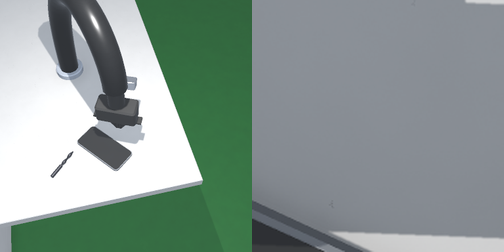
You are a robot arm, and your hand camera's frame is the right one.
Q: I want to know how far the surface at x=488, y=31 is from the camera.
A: 14.3cm
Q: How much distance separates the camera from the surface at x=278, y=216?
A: 15.7cm
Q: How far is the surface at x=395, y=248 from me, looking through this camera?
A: 16.5cm
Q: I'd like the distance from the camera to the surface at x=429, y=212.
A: 16.0cm
